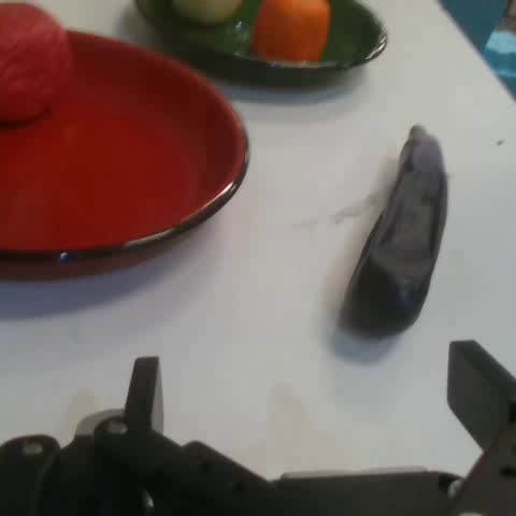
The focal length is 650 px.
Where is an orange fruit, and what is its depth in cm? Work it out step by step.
Position in the image: (291, 27)
Edges: (254, 30), (328, 30)
Size in pixels = 328 - 254 = 74 px
Real size ≈ 6.5 cm
Distance from the camera = focal length · real size / size in pixels = 650 · 6.5 / 74 = 57.1 cm
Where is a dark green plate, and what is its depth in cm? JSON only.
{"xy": [229, 54], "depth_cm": 49.5}
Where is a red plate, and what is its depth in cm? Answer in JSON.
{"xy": [139, 155], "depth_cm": 41.9}
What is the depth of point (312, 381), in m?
0.31
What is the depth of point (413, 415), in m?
0.30
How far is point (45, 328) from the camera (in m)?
0.31
